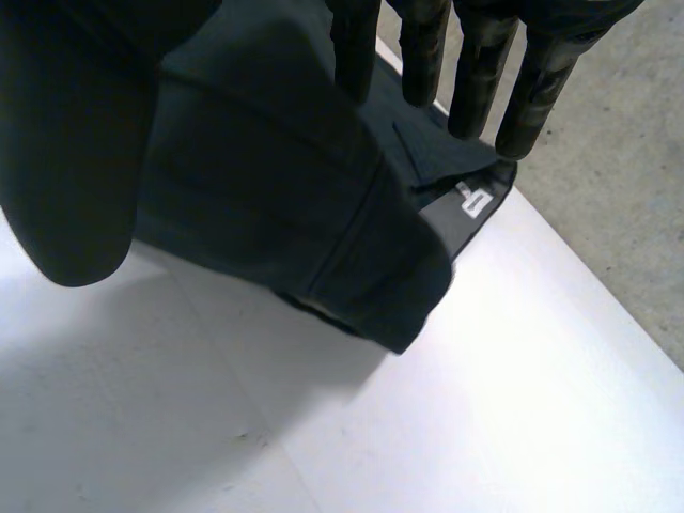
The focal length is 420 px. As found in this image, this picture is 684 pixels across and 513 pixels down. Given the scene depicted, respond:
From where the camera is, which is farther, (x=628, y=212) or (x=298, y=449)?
(x=628, y=212)

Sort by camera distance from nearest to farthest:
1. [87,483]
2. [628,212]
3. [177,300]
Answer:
[87,483]
[177,300]
[628,212]

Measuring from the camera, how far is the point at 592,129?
0.526m

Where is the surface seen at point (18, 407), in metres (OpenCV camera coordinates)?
(-0.083, 0.040, 0.109)

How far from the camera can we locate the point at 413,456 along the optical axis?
175mm

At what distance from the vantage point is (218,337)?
6.03 inches

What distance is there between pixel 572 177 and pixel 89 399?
0.591 meters

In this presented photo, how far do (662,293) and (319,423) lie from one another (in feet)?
1.798

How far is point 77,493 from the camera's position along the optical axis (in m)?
0.108

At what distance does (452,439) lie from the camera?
19.5 centimetres

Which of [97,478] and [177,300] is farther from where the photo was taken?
[177,300]

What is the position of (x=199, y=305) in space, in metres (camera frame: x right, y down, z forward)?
(-0.051, 0.019, 0.156)

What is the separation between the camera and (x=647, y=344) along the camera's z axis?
1.648ft

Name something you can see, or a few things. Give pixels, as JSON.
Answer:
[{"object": "shorts", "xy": [279, 182]}]

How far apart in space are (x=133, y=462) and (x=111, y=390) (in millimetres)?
21

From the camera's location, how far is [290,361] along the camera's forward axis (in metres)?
0.166

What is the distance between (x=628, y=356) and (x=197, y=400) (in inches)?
17.93

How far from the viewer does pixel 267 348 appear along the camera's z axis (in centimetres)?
16.3
